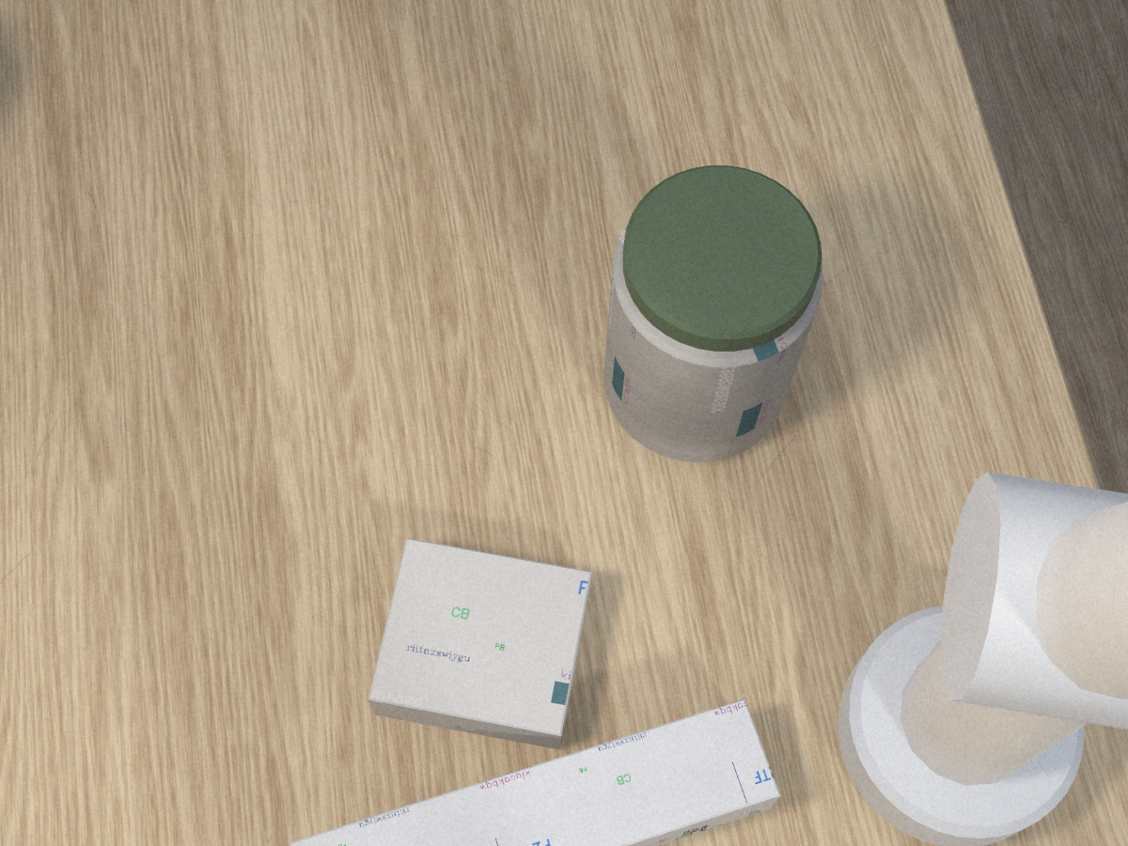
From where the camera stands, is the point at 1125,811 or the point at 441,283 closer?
the point at 1125,811

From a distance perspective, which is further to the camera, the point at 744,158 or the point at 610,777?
the point at 744,158

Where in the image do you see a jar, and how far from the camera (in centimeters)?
(710, 311), 61.4 centimeters

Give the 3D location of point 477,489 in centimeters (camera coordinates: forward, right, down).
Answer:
(72.2, -4.0, 3.0)

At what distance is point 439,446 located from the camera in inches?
28.74

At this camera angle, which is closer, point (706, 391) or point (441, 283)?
point (706, 391)

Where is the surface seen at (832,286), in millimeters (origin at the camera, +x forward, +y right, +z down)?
(765, 130, -66)

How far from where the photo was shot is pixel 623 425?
72.5cm

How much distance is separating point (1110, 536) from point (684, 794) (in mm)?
271

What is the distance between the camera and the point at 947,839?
2.117 feet

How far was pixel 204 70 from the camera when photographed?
809 millimetres

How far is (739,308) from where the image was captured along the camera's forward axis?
615 millimetres

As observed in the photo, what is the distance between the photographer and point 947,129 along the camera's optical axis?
2.628 feet

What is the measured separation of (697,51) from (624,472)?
0.777ft

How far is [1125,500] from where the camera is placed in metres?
0.49

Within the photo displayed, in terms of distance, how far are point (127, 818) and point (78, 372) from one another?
210 millimetres

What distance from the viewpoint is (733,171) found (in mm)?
639

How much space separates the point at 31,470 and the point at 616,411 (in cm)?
26.8
